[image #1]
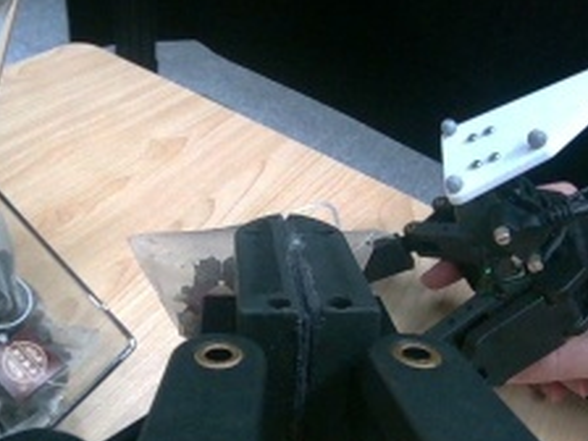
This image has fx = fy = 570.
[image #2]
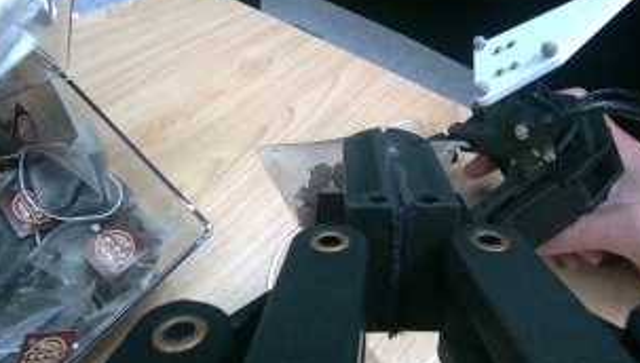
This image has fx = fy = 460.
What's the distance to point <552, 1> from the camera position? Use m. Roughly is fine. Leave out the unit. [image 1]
0.99

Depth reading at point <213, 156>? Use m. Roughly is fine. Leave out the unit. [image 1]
0.43

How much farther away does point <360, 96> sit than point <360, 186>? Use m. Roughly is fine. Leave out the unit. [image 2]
0.31

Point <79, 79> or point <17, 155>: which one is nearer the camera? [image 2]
point <17, 155>

